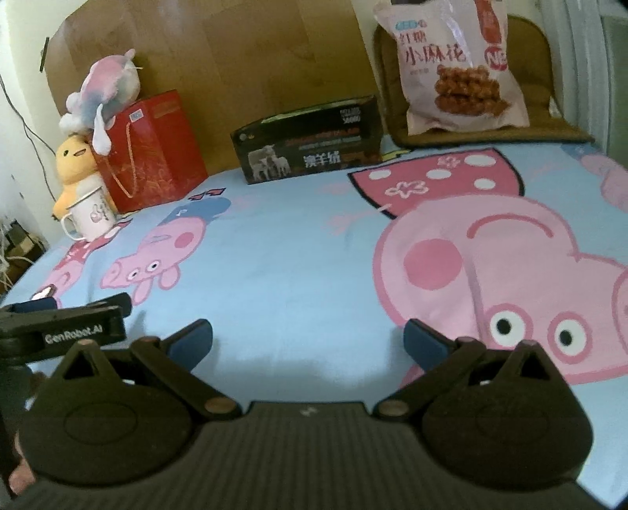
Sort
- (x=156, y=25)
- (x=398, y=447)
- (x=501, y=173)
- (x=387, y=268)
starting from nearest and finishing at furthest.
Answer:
(x=398, y=447), (x=387, y=268), (x=501, y=173), (x=156, y=25)

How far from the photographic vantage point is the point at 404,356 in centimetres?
14.3

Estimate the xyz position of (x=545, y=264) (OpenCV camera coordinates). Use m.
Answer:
(0.165, 0.009, 0.151)

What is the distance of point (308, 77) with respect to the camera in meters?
0.45

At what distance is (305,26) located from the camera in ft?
1.27

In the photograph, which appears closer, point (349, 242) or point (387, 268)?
point (387, 268)

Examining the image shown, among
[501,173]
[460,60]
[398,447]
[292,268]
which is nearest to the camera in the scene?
[398,447]

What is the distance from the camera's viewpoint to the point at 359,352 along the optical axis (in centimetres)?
15.3

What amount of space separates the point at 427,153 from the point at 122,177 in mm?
546

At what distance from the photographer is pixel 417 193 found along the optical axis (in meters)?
0.27

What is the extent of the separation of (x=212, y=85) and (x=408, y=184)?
1.379 ft

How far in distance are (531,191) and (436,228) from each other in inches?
4.75

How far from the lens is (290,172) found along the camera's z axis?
39.9cm

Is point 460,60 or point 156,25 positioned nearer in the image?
point 460,60

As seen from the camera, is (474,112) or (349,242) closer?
(349,242)

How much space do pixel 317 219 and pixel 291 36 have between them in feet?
1.18

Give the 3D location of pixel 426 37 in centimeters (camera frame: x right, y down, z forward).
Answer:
(18.4, -32.8, 32.9)

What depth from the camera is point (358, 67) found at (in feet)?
1.42

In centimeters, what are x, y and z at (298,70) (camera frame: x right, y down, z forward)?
(-1.4, -32.0, 44.5)

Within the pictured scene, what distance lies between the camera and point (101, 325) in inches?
4.93

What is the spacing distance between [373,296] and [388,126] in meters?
0.41

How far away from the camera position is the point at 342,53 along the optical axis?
1.370 ft

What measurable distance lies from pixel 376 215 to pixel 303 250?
73 millimetres
